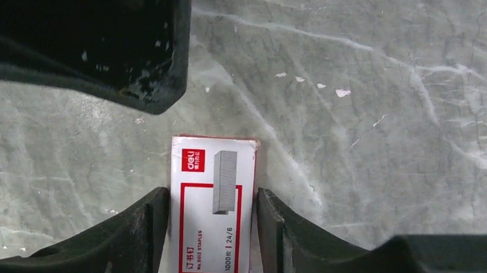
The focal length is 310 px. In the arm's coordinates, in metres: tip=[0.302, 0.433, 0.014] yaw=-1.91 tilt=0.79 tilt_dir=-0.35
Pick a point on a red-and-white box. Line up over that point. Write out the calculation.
Red-and-white box: pixel (211, 233)
Spot straight below the gripper: (212, 195)
Gap right in the picture ≈ 0.000 m
Gap up in the picture ≈ -0.015 m
Picture right, in the arm's axes = (cos(yaw), sin(yaw)) = (cos(-1.91), sin(-1.91)) = (-0.333, -0.943)
Picture up, in the arm's axes = (-sin(yaw), cos(yaw)) = (0.943, -0.333)
Move = gap right × picture right + gap up × picture up = 0.000 × (-0.333, -0.943) + (-0.015) × (0.943, -0.333) = (-0.014, 0.005) m
Goal = tip + move = (0.302, 0.433) + (-0.014, 0.005) = (0.288, 0.438) m
Length of the move = √((-0.014)² + 0.005²) = 0.015 m
Already lined up (within 0.02 m)? 0.015 < 0.02, so yes
